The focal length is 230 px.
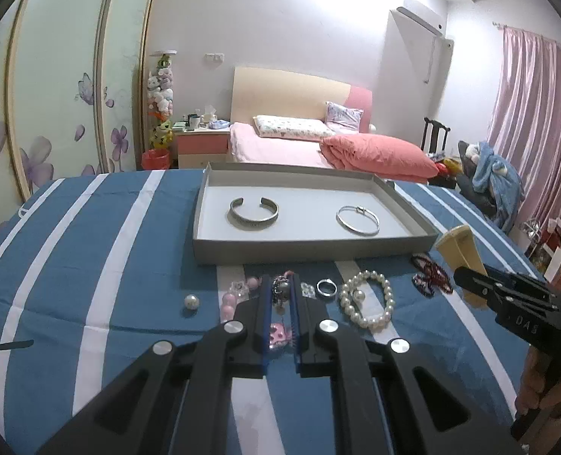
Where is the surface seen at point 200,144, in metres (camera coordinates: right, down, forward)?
(-0.674, -0.699, 1.784)

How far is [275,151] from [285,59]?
1.133 m

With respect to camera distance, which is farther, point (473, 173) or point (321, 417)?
point (473, 173)

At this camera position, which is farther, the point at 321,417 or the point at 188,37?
the point at 188,37

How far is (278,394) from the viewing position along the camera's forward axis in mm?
137

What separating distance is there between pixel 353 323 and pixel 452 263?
0.358ft

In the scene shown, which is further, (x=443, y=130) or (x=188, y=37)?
(x=443, y=130)

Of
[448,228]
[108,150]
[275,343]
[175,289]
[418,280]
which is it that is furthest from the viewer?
[108,150]

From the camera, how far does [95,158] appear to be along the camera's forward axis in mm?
1059

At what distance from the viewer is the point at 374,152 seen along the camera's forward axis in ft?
3.971

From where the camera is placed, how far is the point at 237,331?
0.077 m

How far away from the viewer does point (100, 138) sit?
1057 mm

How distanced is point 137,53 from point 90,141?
1040mm

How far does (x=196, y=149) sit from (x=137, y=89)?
86.4cm

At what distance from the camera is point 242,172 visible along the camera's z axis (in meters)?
0.388

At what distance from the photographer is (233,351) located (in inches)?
2.79

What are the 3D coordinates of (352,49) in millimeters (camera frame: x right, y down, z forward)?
(759, -1876, 1820)

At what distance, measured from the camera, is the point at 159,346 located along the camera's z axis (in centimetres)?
6.5

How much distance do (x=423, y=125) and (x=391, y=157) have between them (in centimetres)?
209.9

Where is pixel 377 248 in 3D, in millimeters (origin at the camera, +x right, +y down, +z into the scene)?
(118, 26, 265)

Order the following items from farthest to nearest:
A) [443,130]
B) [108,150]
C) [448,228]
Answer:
[443,130] → [108,150] → [448,228]

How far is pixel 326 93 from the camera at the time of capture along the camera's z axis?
2.015 metres

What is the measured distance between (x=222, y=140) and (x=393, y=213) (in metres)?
1.731
